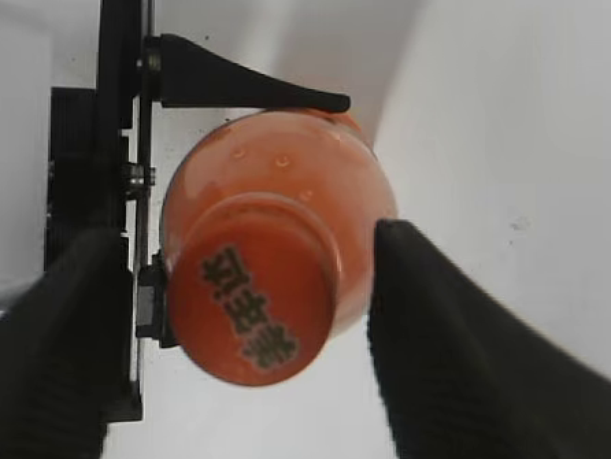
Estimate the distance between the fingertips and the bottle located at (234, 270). It measures 0.6 centimetres.
